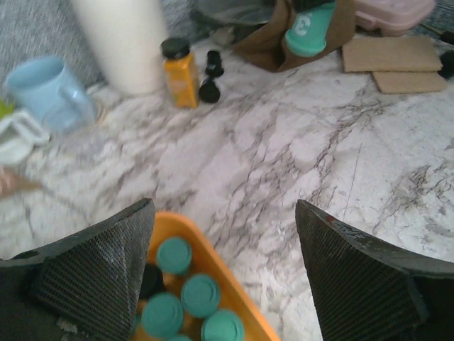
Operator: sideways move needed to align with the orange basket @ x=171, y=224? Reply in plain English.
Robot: Roughly 5.0 centimetres left for the orange basket @ x=171, y=224.
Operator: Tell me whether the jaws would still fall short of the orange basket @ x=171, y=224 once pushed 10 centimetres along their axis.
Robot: No
